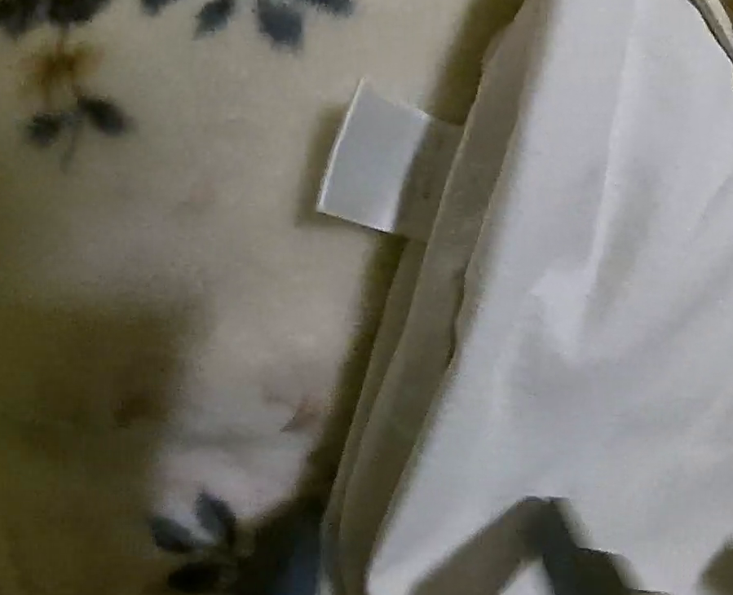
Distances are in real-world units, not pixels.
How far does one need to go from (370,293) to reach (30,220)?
3.36 inches

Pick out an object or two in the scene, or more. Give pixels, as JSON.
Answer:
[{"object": "white garment", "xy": [629, 281]}, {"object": "floral blanket", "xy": [17, 167]}]

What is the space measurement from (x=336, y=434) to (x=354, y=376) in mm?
15

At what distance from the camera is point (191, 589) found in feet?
0.355

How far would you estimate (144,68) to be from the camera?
10.3 cm

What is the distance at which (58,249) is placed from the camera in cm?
10.2

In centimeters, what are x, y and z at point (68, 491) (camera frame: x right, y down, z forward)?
(-7.5, 4.4, 10.2)

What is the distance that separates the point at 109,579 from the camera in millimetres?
103

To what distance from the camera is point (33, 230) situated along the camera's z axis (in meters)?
0.099

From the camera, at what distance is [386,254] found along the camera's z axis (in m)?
0.121

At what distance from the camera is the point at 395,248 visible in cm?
12.2

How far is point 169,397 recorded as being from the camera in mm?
107

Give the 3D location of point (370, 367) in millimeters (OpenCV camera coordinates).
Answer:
(1, 16, 118)

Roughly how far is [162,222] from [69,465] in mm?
62

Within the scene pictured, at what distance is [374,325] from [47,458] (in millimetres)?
89
